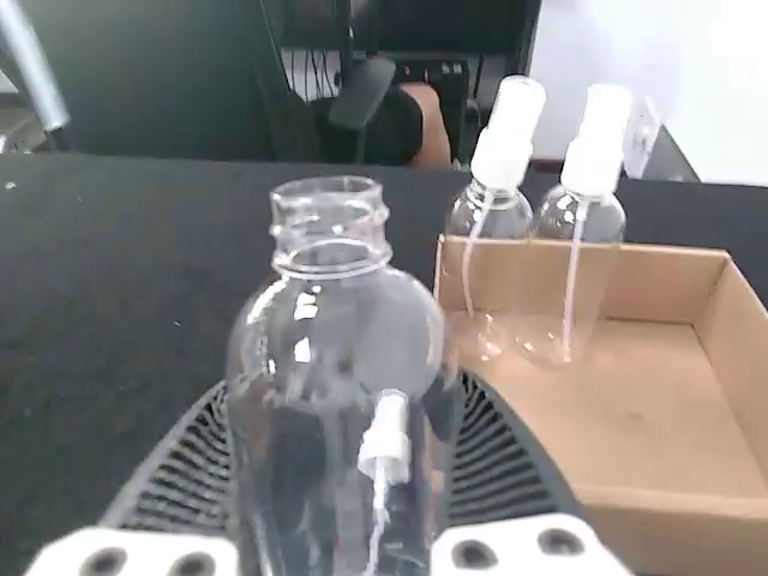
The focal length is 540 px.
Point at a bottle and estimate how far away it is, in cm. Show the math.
Pixel: (569, 258)
Edge pixels: (536, 357), (624, 88)
Size in the image = √((624 - 536)² + (357 - 88)²) = 283 px
Physical size ≈ 13.9 cm
Distance from the camera = focal length · physical size / size in the image = 540 · 13.9 / 283 = 26.5 cm
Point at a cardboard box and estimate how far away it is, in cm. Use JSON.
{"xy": [652, 425], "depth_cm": 26.2}
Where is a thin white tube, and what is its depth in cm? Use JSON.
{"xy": [582, 207], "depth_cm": 25.4}
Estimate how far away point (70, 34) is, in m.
0.69
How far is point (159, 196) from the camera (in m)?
0.41
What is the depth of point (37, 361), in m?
0.30
